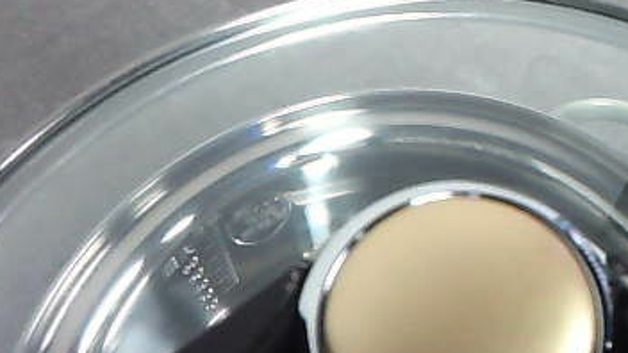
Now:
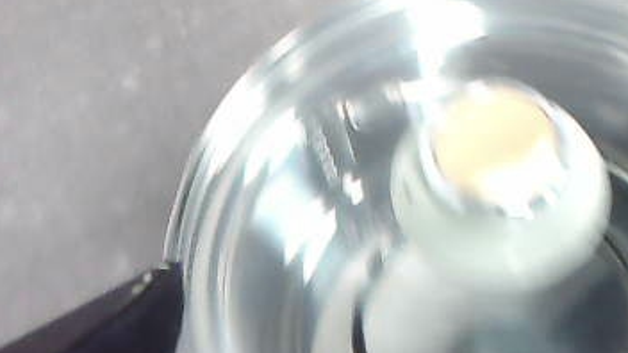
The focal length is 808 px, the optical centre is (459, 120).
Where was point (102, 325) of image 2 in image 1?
on the gripper
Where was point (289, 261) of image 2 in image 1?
out of view
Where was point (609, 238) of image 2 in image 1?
out of view
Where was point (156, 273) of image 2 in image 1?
on the gripper
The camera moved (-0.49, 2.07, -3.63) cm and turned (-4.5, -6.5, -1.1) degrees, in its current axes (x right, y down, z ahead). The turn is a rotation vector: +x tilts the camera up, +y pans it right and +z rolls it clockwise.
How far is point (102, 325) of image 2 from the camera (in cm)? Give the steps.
Same point in image 1: it moves with the camera, so can't triangulate
Depth by eye ≈ 10.5 cm
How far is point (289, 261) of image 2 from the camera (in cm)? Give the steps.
Same point in image 1: out of view, so can't triangulate
Depth by eye ≈ 33.4 cm
